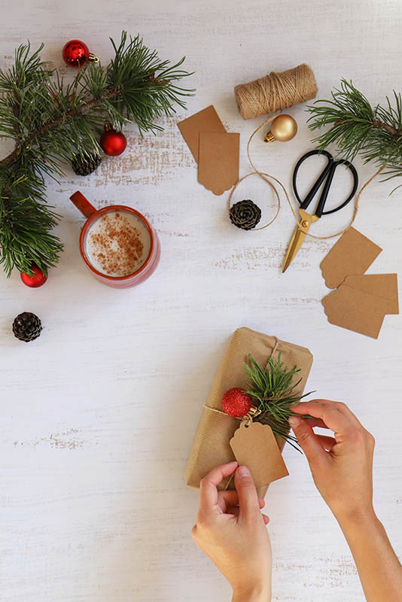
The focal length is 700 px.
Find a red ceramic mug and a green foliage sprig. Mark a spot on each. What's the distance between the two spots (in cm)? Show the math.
Red ceramic mug: at (117, 244), depth ≈ 83.2 cm
Green foliage sprig: at (274, 395), depth ≈ 80.3 cm
Difference across the image ≈ 25.6 cm
Depth difference = 83.2 − 80.3 = 2.9 cm
Straight-line distance = √(difference across the image² + depth difference²) = √(25.6² + 2.9²) = 25.8 cm
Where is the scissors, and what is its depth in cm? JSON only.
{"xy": [321, 200], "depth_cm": 86.9}
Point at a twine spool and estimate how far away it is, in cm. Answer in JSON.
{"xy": [275, 92], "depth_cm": 84.9}
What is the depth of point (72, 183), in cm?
87.2
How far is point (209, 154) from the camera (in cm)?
87.4
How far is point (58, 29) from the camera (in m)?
0.872
